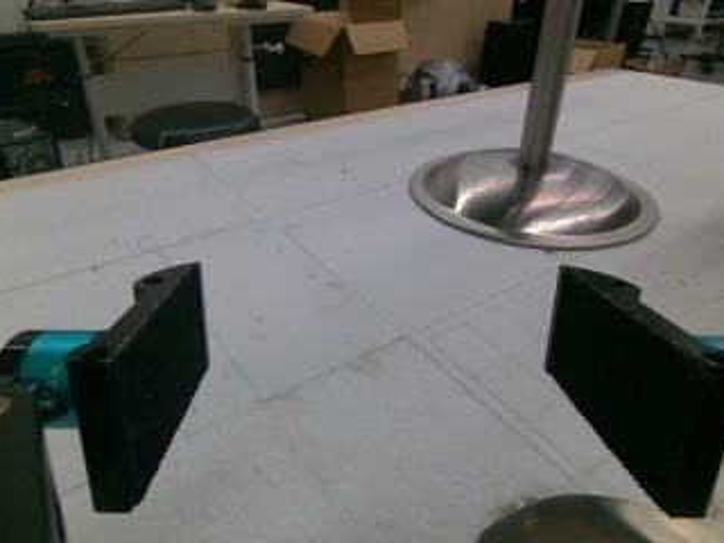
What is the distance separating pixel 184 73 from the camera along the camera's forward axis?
1819mm

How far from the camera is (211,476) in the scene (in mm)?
144

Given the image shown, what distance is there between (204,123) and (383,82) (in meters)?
1.336

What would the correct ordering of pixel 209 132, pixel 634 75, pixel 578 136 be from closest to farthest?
pixel 578 136 → pixel 634 75 → pixel 209 132

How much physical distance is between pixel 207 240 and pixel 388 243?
9.9 centimetres

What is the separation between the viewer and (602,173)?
335 mm

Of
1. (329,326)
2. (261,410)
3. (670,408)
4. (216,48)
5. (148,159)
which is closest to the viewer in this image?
(670,408)

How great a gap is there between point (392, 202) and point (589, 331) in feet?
0.740

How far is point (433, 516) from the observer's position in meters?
0.137

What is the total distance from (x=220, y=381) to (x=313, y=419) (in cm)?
3.9

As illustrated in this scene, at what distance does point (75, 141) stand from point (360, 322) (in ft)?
9.060

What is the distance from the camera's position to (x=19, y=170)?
1.367 m

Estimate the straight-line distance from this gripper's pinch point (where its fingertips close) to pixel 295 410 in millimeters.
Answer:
71

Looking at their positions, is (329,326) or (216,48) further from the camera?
(216,48)

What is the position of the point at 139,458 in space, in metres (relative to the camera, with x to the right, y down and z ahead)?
(-0.033, 0.028, 0.071)

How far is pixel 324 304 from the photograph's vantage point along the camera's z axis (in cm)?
21.9

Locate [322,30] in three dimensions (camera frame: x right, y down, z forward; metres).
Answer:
(-0.179, -1.070, 2.168)

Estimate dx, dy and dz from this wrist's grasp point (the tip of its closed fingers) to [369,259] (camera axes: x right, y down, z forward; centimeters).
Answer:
(0.1, -1.4, 13.8)

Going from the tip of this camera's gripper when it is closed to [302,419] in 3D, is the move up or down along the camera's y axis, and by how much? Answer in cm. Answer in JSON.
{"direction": "down", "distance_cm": 4.2}

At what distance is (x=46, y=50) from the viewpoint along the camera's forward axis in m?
2.221

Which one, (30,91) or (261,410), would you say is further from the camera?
(30,91)

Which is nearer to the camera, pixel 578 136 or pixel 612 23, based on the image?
pixel 578 136

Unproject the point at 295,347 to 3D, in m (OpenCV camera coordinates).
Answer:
(-0.027, 0.030, 0.194)

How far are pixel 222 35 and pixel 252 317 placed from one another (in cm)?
214.8

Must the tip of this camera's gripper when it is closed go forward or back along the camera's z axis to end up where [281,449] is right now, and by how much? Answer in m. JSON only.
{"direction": "forward", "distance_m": 0.040}

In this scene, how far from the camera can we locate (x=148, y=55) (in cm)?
193.5

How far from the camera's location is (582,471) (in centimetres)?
15.2
